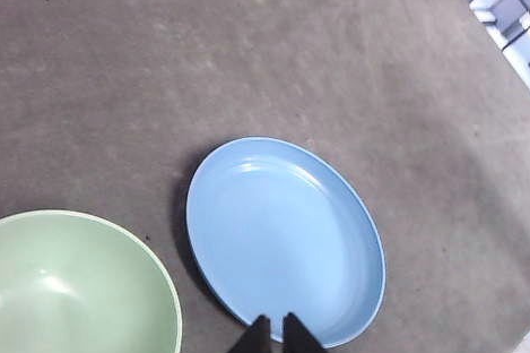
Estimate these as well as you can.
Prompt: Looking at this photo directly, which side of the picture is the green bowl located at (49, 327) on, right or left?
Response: left

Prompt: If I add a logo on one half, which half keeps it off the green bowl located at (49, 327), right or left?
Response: right

